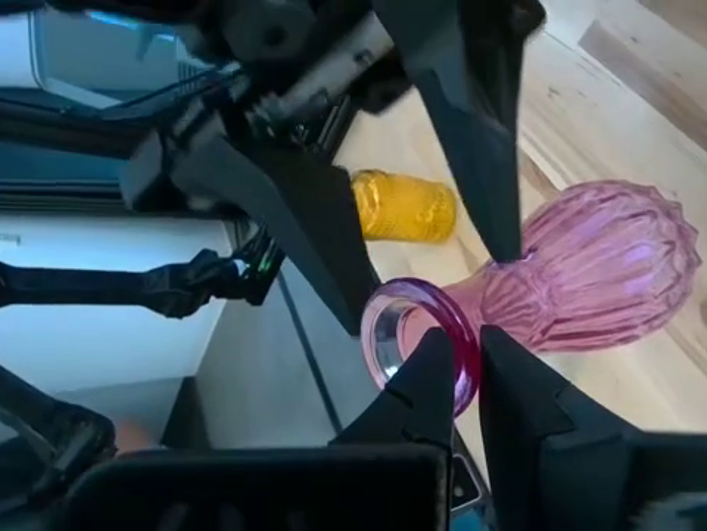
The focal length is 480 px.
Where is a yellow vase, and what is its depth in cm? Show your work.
Location: (404, 204)
Edge pixels: (402, 239), (405, 176)
Span in pixels = √((405 − 402)² + (239 − 176)²) = 63 px
Physical span ≈ 5.8 cm
Depth = focal length × physical span / span in pixels = 480 × 5.8 / 63 = 44.2 cm
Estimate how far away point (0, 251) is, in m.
2.48
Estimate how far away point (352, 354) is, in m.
2.13
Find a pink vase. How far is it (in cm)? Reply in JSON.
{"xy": [594, 289], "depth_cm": 13.8}
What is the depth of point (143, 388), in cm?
351.9
